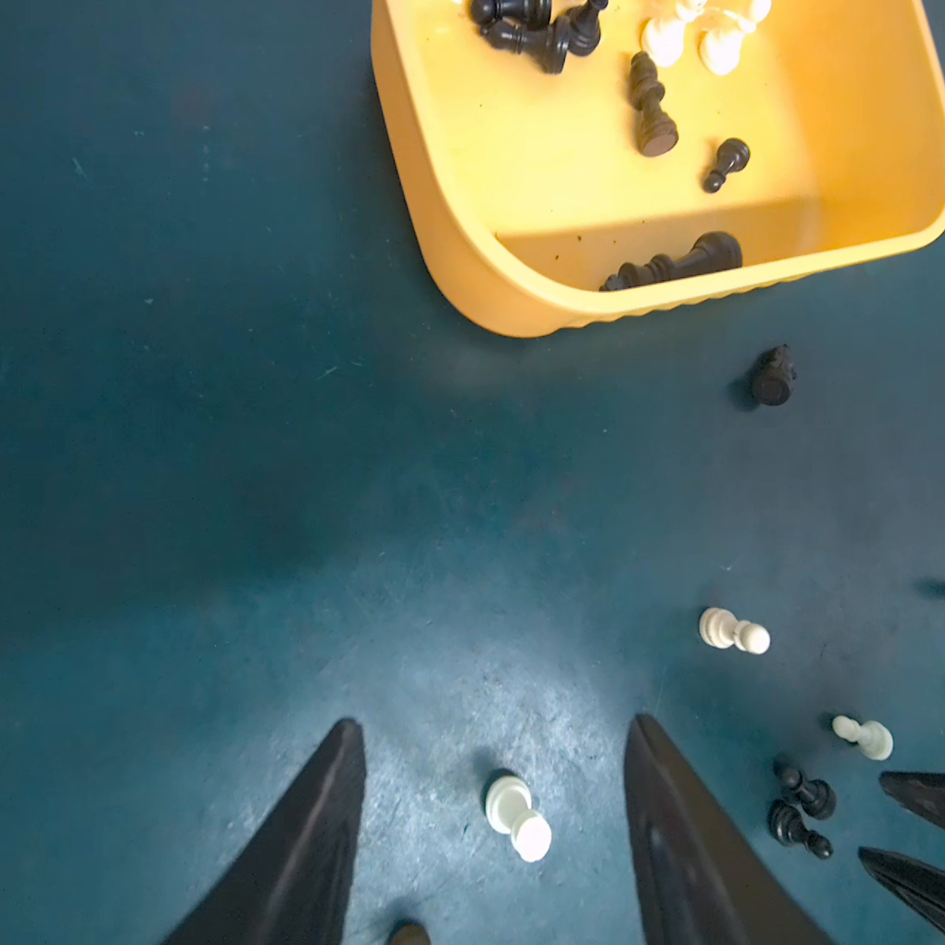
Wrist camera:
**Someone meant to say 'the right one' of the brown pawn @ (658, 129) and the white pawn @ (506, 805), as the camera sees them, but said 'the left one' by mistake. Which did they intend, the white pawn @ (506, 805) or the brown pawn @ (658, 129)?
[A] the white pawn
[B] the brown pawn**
[B] the brown pawn

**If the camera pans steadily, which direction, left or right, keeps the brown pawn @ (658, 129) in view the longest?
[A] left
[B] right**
[B] right

